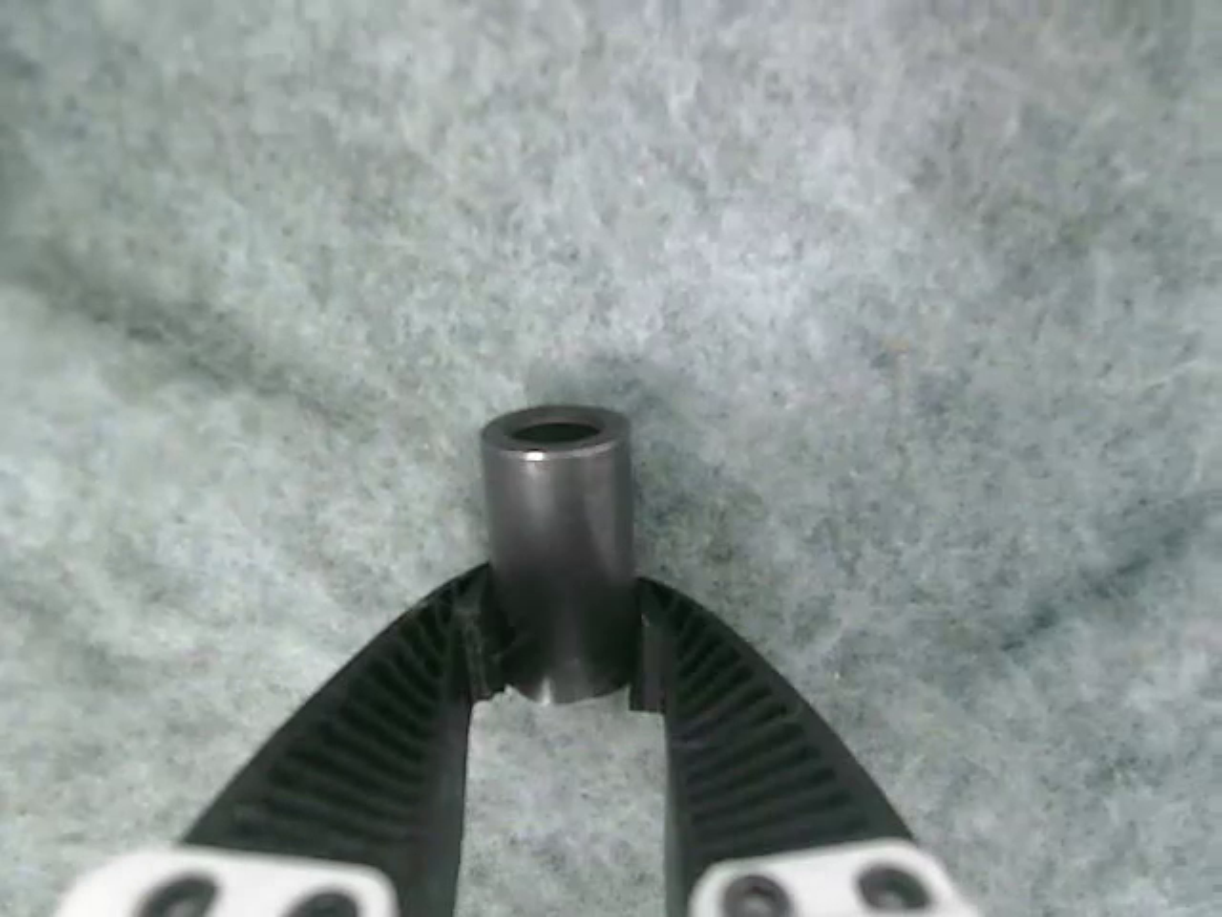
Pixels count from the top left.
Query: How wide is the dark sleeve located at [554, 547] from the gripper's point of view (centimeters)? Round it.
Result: around 2cm
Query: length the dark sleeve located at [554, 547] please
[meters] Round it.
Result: around 0.04m
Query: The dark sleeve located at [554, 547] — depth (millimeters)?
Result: around 104mm
